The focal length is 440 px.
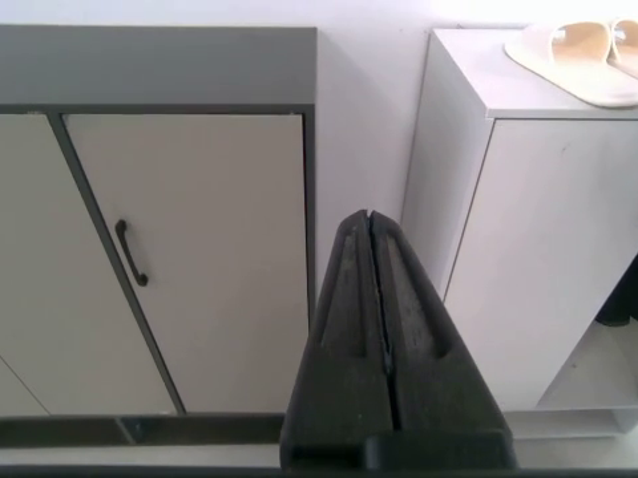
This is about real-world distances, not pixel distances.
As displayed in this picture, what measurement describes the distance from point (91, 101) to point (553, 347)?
19.57 inches

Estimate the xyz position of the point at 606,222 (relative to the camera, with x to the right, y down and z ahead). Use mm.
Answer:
(239, -14, 350)

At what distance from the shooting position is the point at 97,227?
352 mm

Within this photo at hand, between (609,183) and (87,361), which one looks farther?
(87,361)

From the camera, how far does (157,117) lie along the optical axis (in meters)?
0.29

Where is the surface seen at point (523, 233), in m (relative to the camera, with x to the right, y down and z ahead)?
(0.171, -0.005, 0.356)

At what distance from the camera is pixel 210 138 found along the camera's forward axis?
0.30 m

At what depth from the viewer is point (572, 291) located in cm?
40.6

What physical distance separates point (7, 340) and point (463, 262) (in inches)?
18.01

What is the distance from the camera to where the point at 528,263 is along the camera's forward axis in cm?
38.0

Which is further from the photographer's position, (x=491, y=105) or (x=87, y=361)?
(x=87, y=361)

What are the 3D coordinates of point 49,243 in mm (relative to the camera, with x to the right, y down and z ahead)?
(-221, 4, 363)

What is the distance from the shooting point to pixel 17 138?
0.30 metres

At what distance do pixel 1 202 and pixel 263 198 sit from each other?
20.0cm

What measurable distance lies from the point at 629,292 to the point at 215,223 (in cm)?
49.4

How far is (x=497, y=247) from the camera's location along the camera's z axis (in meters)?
0.36

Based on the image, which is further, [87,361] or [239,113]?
[87,361]

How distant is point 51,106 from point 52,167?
0.05 meters

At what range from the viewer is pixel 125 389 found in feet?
1.69

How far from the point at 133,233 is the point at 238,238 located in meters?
0.08

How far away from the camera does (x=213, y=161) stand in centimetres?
31.3
